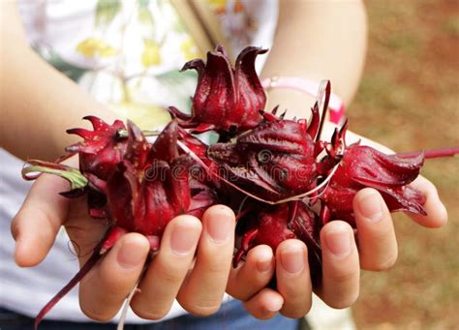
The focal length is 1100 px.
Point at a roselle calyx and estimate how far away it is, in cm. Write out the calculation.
Location: (125, 185)
Opposite edges: (36, 326), (177, 125)
Size in the image = sqrt((177 - 36)**2 + (326 - 125)**2) = 246 px
True size ~ 11.0 cm
Distance = focal length * true size / size in the image = 1100 * 11.0 / 246 = 49.2 cm
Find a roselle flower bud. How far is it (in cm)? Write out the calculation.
Location: (149, 183)
Opposite edges: (137, 231), (172, 121)
Size in the image = sqrt((172 - 137)**2 + (231 - 121)**2) = 115 px
True size ~ 5.2 cm
Distance = focal length * true size / size in the image = 1100 * 5.2 / 115 = 49.7 cm
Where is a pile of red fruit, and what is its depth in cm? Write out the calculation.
Location: (229, 168)
Opposite edges: (23, 171), (421, 165)
Size in the image = sqrt((421 - 23)**2 + (171 - 165)**2) = 398 px
True size ~ 18.6 cm
Distance = focal length * true size / size in the image = 1100 * 18.6 / 398 = 51.4 cm
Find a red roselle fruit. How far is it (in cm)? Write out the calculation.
Location: (225, 94)
Opposite edges: (200, 132), (252, 46)
Size in the image = sqrt((252 - 200)**2 + (132 - 46)**2) = 100 px
True size ~ 4.9 cm
Distance = focal length * true size / size in the image = 1100 * 4.9 / 100 = 53.9 cm
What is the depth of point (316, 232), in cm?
52.9
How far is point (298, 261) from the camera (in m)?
0.52
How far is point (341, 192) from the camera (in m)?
0.53
